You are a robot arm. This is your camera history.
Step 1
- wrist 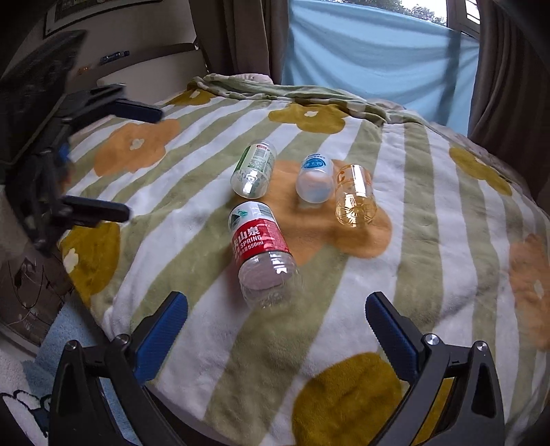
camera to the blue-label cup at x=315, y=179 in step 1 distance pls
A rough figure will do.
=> Roughly 0.31 m
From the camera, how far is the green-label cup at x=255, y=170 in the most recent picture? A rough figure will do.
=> Roughly 0.31 m
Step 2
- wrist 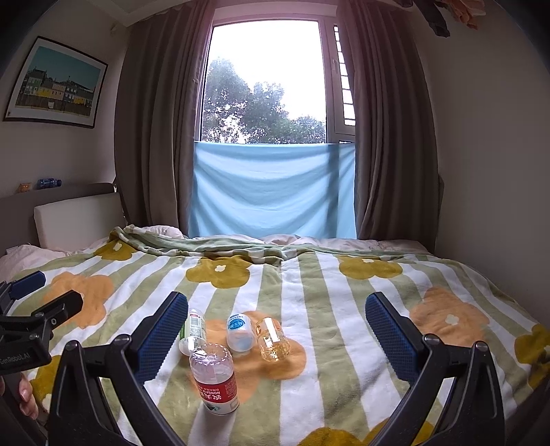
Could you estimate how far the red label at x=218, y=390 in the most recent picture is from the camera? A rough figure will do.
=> Roughly 0.23 m
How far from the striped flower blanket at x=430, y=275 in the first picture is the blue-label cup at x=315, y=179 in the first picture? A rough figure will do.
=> Roughly 0.22 m
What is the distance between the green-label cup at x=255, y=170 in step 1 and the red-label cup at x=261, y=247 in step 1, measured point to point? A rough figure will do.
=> Roughly 0.15 m
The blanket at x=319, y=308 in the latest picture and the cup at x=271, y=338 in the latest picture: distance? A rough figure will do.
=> Roughly 0.22 m
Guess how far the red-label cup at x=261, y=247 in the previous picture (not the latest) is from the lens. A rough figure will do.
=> Roughly 0.21 m
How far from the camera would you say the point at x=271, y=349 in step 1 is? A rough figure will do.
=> Roughly 0.19 m
